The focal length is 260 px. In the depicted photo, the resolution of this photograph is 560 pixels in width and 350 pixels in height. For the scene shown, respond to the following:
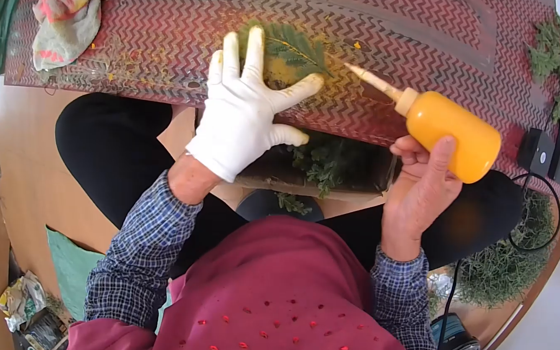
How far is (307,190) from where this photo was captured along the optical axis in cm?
56.4

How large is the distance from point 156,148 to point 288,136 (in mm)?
213

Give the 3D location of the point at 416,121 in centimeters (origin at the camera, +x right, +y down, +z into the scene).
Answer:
(13.4, -5.1, 22.4)

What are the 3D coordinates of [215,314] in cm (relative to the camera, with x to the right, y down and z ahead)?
(-6.4, 14.0, 22.4)

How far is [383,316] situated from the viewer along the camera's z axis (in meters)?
0.316

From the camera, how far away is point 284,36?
0.942 feet

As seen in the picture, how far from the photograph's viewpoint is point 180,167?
0.251 metres

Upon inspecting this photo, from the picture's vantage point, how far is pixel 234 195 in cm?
80.1

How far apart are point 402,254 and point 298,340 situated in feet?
0.493

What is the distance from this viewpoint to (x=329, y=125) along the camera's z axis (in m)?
0.328

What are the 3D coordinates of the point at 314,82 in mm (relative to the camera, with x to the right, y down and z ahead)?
(39, -104, 276)

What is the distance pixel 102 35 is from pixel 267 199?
63.8 centimetres

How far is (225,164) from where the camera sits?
24.8 cm

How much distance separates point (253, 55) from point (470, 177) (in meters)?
0.265

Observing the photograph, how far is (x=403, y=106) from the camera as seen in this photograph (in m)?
0.233

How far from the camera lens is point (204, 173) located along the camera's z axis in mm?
246

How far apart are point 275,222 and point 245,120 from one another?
7.26 inches

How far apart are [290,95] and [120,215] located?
28.9cm
